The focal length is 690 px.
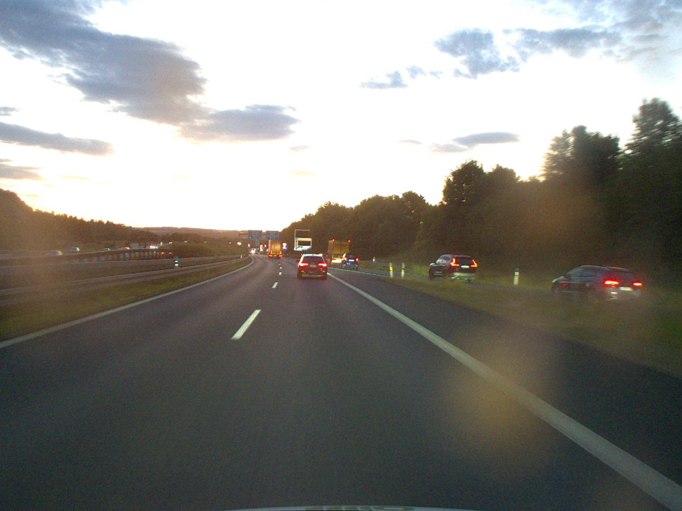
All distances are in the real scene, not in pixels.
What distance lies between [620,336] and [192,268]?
2684 cm

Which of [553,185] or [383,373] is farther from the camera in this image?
[553,185]

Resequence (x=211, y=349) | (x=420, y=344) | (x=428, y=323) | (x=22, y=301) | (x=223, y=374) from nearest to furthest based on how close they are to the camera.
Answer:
(x=223, y=374)
(x=211, y=349)
(x=420, y=344)
(x=22, y=301)
(x=428, y=323)

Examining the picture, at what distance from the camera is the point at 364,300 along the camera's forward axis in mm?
22850

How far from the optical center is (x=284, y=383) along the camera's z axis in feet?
26.5

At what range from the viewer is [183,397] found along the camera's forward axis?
7.22m

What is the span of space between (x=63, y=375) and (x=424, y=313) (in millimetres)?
10853

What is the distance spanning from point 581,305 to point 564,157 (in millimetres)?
35300

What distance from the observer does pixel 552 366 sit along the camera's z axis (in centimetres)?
946

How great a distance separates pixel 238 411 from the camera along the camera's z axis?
6.63 meters

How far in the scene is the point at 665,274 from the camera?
34.9m

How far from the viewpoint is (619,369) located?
30.7 ft

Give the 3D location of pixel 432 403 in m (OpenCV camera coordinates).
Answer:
(0.94, 1.44, 7.10)

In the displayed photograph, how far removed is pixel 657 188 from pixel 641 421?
36.3 m

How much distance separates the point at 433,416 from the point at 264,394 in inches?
75.7

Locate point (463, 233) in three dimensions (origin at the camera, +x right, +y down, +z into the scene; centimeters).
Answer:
(1143, -191, 6471)

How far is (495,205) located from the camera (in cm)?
6010

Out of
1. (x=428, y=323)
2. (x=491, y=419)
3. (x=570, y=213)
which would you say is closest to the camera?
(x=491, y=419)

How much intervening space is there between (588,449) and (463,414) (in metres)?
1.38

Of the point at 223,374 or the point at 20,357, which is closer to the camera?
the point at 223,374

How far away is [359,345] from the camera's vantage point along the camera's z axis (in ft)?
36.9

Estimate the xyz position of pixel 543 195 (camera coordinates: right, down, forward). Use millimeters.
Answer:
(15576, -4429, 53283)
